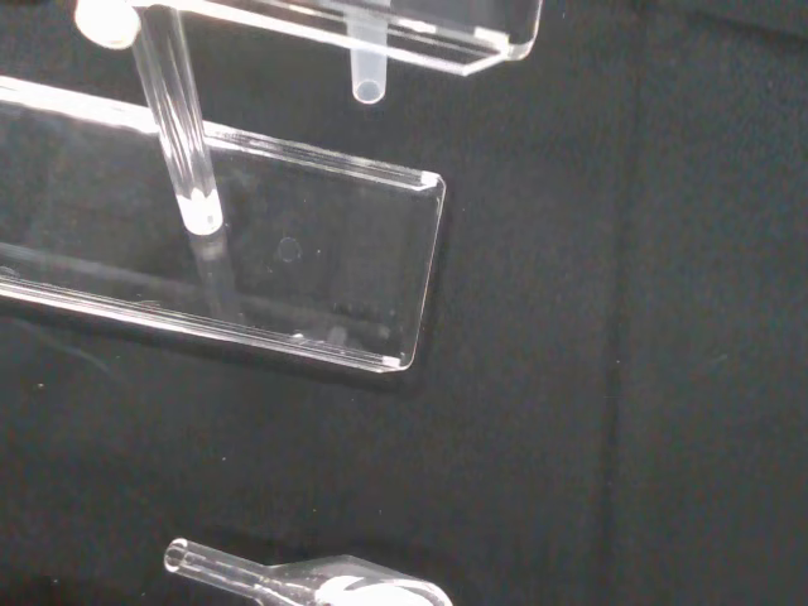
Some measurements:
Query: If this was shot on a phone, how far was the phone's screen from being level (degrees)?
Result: 24
